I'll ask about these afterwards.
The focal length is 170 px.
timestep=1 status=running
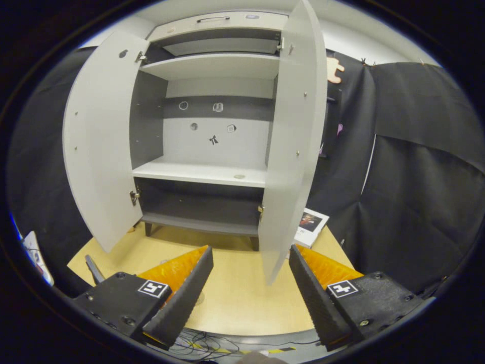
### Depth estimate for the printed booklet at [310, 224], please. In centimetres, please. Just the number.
61.9

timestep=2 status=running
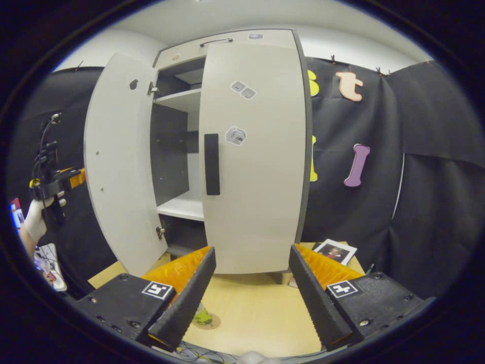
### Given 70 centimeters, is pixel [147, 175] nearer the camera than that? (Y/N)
Y

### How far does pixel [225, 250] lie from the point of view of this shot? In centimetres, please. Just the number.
42.3

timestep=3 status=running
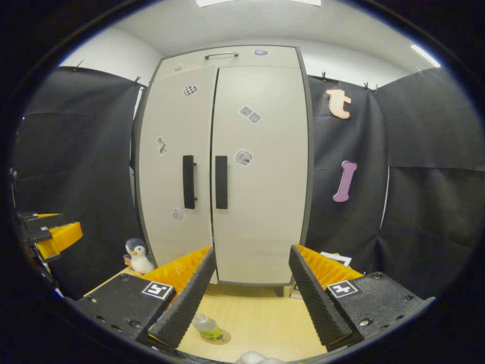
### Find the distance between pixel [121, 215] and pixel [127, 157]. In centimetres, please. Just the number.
45.6

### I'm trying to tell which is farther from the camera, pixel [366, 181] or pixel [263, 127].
pixel [366, 181]

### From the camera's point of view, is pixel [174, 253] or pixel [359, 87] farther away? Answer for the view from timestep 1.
pixel [359, 87]

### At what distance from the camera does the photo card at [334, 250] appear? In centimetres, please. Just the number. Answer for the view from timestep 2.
54.9

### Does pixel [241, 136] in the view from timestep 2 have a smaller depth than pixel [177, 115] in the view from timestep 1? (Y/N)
Y

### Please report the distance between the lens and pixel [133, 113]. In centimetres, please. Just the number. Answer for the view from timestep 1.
40.2

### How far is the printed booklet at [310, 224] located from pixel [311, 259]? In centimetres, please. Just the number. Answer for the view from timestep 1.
57.7

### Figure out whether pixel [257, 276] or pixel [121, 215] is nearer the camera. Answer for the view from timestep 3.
pixel [257, 276]

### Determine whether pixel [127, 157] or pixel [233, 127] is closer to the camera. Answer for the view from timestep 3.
pixel [233, 127]

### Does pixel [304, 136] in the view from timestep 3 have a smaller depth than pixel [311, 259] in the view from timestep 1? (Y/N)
N

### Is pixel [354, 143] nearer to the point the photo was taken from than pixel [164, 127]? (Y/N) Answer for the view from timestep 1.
N

